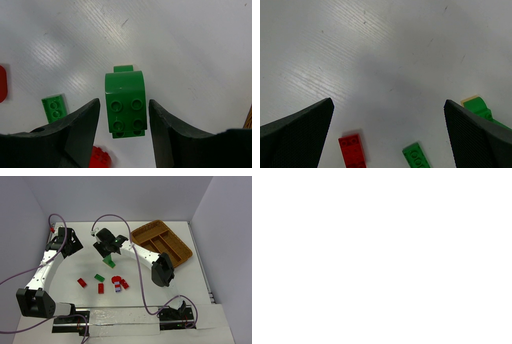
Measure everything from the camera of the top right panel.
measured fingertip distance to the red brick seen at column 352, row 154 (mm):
204
